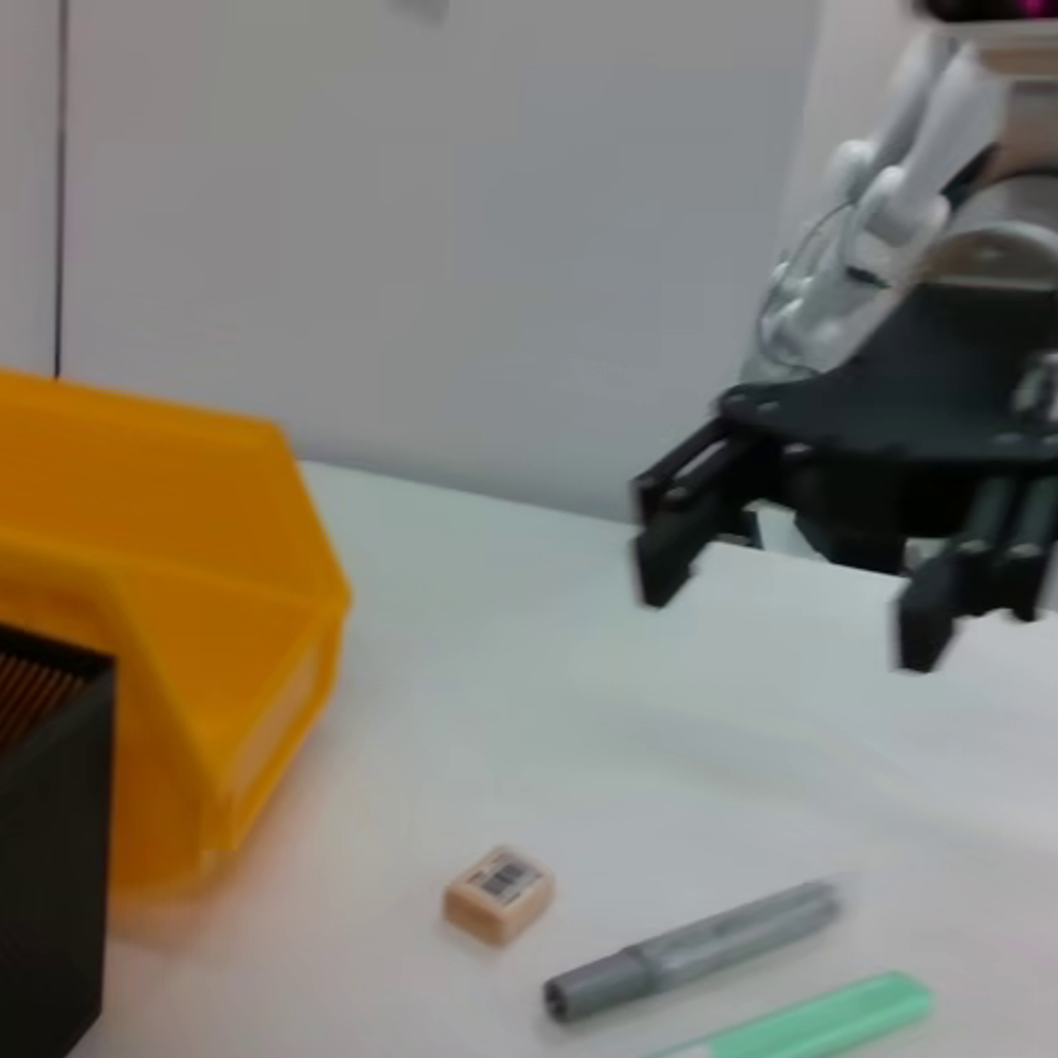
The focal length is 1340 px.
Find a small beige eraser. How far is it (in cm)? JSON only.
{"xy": [503, 890], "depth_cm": 42.0}
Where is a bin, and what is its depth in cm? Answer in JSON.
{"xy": [136, 530], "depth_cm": 49.3}
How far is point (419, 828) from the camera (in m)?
0.467
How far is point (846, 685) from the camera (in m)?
0.609
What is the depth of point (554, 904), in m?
0.437
